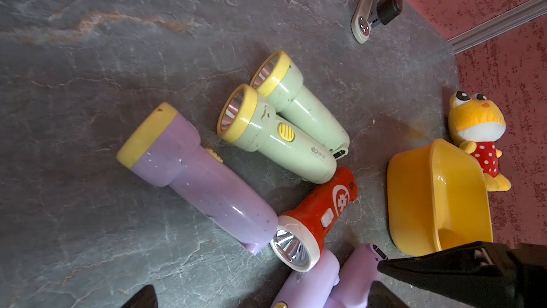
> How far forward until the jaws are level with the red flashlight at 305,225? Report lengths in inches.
The approach-axis offset between the TCP and the red flashlight at 305,225 is 3 in.
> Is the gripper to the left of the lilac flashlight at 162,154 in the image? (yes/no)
no
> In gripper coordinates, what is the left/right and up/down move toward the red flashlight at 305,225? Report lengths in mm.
To line the gripper up with the red flashlight at 305,225 in its own frame, it should move 35 mm right and 33 mm down.
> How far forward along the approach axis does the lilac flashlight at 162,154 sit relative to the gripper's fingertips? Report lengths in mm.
The gripper's remaining advance to be level with the lilac flashlight at 162,154 is 57 mm.
